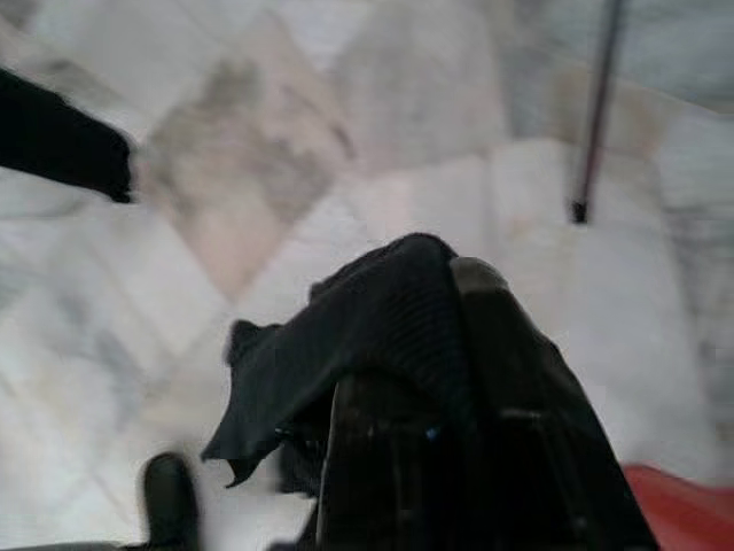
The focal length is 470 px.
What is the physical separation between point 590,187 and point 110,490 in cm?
78.1

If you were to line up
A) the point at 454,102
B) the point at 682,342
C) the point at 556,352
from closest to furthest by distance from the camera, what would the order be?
the point at 556,352 < the point at 682,342 < the point at 454,102

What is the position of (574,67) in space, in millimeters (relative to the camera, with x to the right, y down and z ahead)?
(349, -342, 781)

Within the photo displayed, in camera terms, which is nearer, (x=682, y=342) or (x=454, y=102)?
(x=682, y=342)

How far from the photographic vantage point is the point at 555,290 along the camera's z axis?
648mm

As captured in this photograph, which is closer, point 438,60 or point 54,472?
point 54,472

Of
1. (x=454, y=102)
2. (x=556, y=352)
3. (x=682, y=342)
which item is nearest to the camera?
(x=556, y=352)

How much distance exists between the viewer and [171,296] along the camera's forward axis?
0.69m

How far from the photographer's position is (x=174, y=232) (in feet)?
2.36

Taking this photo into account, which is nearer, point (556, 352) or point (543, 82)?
point (556, 352)

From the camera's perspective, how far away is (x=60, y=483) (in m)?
0.64

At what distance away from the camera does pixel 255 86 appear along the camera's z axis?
0.78 m

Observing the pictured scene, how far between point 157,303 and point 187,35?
500 millimetres

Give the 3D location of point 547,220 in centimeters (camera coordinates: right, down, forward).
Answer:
(26.2, -7.0, 67.4)

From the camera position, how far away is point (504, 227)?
67.6 cm

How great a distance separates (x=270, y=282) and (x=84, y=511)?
40.2 cm

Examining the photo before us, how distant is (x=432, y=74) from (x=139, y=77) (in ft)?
1.72

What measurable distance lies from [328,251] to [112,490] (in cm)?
44.7

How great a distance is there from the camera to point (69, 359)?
2.244 ft

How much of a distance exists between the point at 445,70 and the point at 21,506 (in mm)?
910

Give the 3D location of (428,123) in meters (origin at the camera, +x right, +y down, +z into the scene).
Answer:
(0.096, -0.231, 0.735)

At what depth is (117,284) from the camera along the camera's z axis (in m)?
0.71

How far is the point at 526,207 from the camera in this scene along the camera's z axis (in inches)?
26.84
